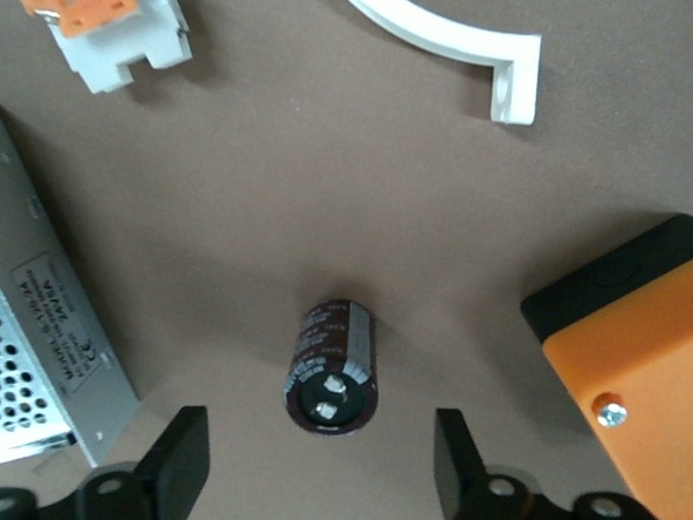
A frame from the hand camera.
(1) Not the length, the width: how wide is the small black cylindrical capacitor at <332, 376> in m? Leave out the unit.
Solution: 0.026
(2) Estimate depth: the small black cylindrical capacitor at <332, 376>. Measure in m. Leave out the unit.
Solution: 0.162
